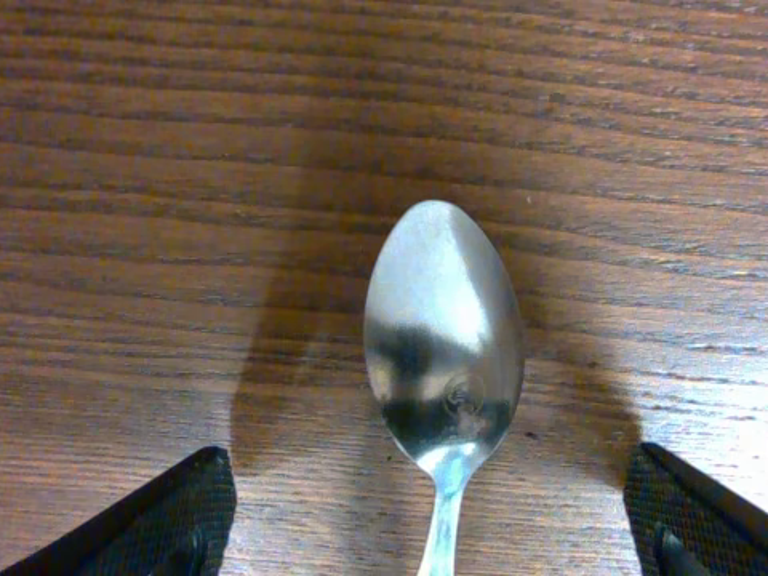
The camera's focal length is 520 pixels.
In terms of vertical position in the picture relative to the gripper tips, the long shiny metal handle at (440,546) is further down.
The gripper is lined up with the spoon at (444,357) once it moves 0.2 centimetres to the right and 2.9 centimetres up.
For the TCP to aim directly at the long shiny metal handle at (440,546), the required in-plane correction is 0.2 centimetres to the right and 0.2 centimetres down.
